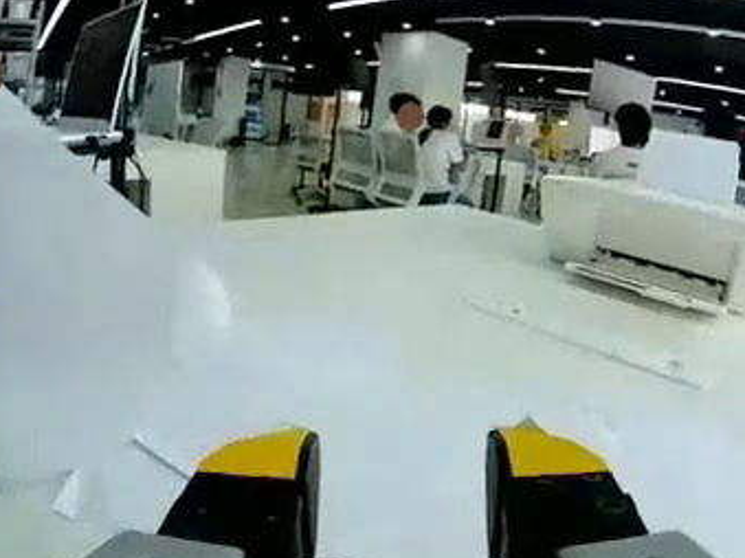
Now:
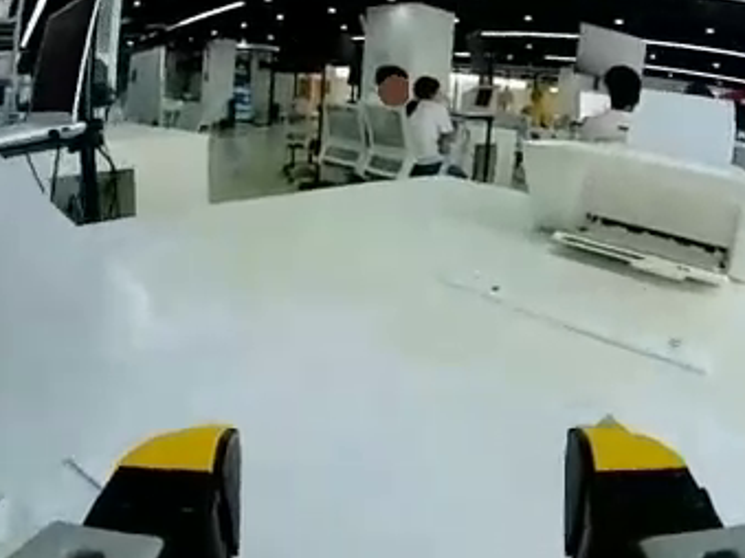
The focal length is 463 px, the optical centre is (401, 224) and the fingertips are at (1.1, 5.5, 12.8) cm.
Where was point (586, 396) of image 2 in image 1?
[599, 409]
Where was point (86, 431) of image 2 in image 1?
[150, 418]
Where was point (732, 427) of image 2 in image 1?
[729, 443]
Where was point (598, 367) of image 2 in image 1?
[609, 385]
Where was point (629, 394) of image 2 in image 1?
[636, 409]
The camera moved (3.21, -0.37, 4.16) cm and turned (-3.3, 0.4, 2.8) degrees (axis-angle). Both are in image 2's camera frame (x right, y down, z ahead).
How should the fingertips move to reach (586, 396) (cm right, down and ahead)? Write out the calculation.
Match in image 1: (599, 409)
Lens distortion: too large to triangulate
Depth ≈ 29.5 cm
Right of the camera ≈ 13.2 cm
Down from the camera ≈ 12.2 cm
From the fingertips = (right, down, depth) − fingertips = (13.2, 12.2, 29.5) − (1.1, 5.5, 12.8) = (12.1, 6.7, 16.7) cm
Is that point where the fingertips would close? no
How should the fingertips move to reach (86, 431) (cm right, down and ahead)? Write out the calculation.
Match in image 1: (150, 418)
Lens distortion: too large to triangulate
Depth ≈ 20.8 cm
Right of the camera ≈ -18.7 cm
Down from the camera ≈ 12.3 cm
From the fingertips = (right, down, depth) − fingertips = (-18.7, 12.3, 20.8) − (1.1, 5.5, 12.8) = (-19.8, 6.8, 8.0) cm
Is that point where the fingertips would close? no
